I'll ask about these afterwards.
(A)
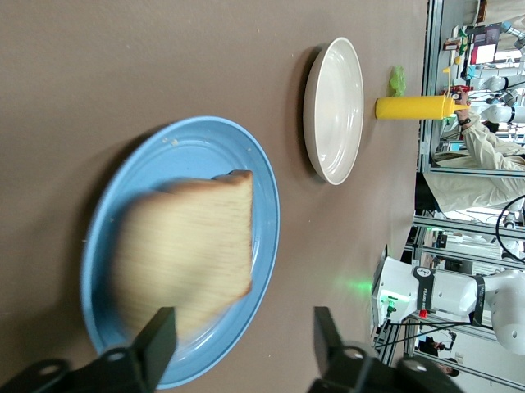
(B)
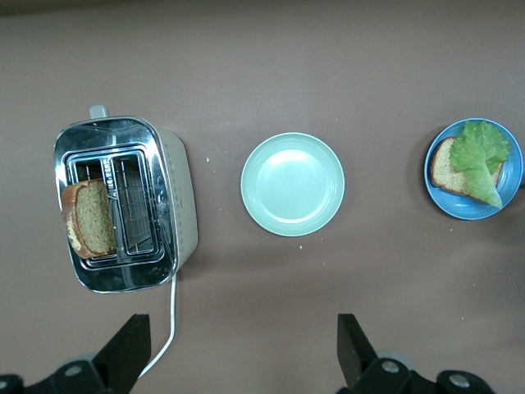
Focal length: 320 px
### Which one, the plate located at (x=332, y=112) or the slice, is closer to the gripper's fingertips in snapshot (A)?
The slice.

